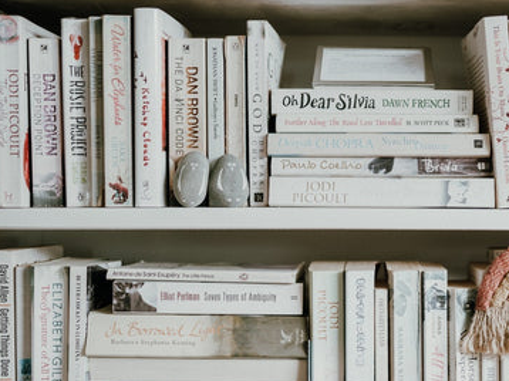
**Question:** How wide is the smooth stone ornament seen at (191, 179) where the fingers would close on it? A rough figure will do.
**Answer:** 3 cm

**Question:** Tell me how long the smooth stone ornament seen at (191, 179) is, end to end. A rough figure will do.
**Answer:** 5 cm

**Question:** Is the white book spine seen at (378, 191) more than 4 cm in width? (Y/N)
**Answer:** N

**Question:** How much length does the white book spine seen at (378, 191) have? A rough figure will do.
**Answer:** 20 cm

